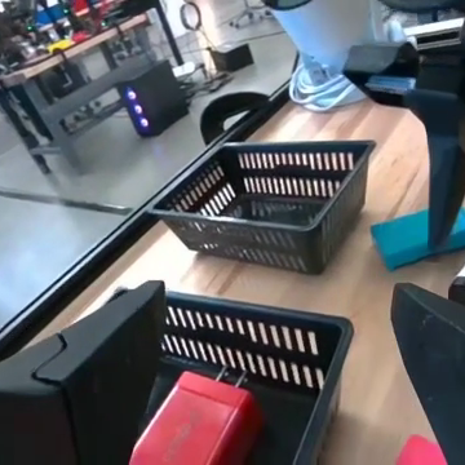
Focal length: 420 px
Does the blue block @ <401, 234> come after or before the image centre in a right-to-left scan? Answer in JSON.
Answer: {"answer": "before"}
If the blue block @ <401, 234> is handed over to where the red plug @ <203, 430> sits, which way does it travel in the image, right or left? Answer in JSON.
Answer: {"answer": "left"}
